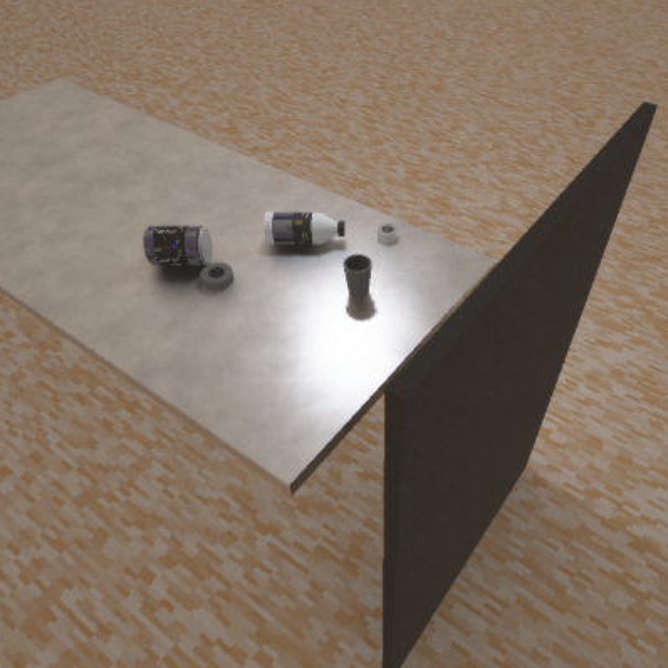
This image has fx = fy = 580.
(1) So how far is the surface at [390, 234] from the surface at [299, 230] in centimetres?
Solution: Around 18.1 cm.
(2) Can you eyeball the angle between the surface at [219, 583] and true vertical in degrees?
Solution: Around 90°.
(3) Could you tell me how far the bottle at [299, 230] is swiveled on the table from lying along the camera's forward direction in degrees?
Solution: Around 83°.
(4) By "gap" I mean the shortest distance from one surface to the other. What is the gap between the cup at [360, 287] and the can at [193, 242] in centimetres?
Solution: Around 27.3 cm.
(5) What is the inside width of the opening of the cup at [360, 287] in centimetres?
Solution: Around 4.5 cm.
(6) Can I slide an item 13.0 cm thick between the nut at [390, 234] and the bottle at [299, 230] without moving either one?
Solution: No.
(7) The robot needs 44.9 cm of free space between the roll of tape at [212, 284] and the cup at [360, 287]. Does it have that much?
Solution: No.
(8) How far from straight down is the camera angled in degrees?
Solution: Around 44°.
